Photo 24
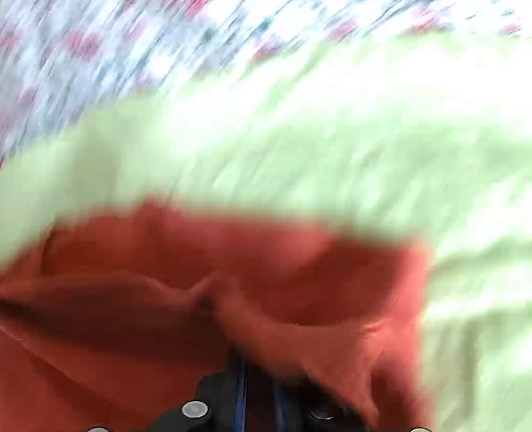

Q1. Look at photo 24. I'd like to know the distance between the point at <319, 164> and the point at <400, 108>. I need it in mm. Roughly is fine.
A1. 66 mm

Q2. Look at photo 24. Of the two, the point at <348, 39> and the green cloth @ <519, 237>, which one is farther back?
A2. The point at <348, 39>

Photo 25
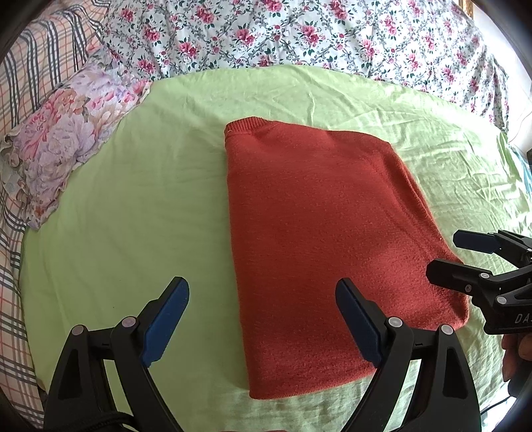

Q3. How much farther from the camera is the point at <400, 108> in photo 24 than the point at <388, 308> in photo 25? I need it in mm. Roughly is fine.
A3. 32 mm

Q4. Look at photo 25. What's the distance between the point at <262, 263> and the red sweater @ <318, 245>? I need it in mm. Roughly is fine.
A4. 54 mm

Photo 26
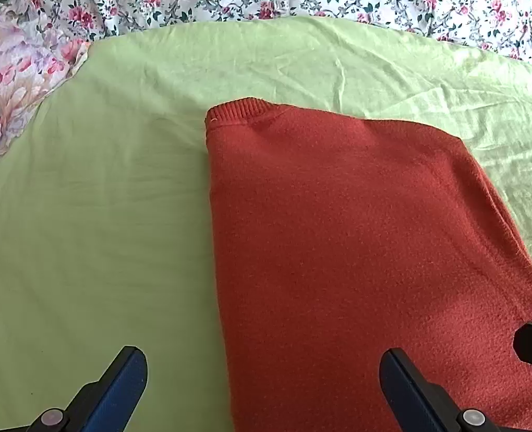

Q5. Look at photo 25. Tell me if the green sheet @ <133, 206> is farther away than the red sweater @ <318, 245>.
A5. Yep

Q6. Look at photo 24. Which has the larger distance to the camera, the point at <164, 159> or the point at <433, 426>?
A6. The point at <164, 159>

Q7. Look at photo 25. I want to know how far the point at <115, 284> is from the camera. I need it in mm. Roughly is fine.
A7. 200 mm

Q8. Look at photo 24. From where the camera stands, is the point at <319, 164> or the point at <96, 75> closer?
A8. The point at <319, 164>

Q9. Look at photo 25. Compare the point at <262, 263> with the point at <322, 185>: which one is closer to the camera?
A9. The point at <262, 263>

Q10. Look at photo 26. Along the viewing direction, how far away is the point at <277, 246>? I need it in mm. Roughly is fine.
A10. 205 mm

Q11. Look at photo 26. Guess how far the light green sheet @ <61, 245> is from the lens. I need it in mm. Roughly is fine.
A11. 256 mm

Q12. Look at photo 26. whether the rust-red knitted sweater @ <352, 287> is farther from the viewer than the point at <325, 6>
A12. Nope

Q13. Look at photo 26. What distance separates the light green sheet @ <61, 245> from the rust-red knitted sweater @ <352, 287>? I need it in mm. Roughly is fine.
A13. 253 mm

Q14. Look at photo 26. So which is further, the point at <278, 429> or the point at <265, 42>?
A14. The point at <265, 42>

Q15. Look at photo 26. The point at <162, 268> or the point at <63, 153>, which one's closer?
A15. The point at <162, 268>

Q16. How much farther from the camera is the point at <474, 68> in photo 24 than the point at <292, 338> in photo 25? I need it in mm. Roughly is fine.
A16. 26 mm

